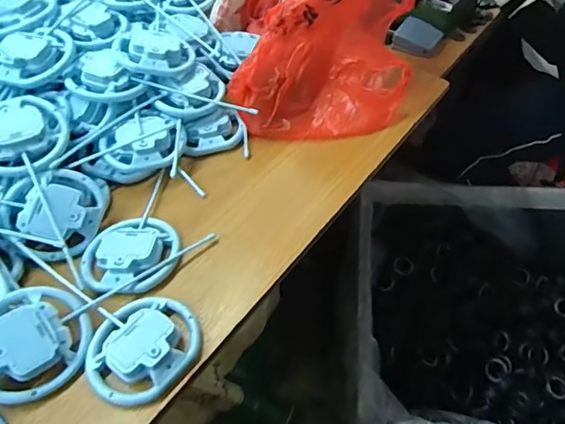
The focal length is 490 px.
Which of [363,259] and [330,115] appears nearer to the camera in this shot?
[330,115]

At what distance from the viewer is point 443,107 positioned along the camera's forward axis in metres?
1.18

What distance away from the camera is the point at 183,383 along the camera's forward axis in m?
0.53

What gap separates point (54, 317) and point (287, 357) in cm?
70.4

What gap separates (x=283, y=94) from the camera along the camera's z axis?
70.7cm

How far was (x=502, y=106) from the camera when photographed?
3.556ft

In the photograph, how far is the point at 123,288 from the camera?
0.58 m

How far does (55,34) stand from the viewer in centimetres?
69.7

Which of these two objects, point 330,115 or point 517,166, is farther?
point 517,166

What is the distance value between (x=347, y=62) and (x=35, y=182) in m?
0.44

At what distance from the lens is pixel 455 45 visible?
912 millimetres

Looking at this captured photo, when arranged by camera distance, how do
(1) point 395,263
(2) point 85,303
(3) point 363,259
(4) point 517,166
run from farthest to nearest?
(4) point 517,166 > (1) point 395,263 > (3) point 363,259 > (2) point 85,303

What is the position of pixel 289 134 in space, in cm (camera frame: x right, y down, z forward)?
(1.2, -11.6, 72.1)

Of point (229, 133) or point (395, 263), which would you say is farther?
point (395, 263)

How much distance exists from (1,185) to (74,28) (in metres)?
0.24

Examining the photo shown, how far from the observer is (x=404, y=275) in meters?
1.08

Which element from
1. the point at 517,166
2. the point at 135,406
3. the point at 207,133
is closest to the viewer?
the point at 135,406

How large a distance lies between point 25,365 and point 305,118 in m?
0.44

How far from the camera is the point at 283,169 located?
27.03 inches

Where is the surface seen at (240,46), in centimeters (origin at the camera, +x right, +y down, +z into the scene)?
(-6.7, -27.5, 80.1)

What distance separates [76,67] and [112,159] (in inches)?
5.29

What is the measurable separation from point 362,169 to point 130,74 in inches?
13.40

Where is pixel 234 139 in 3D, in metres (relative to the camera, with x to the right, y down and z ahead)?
(-0.066, -0.107, 0.723)
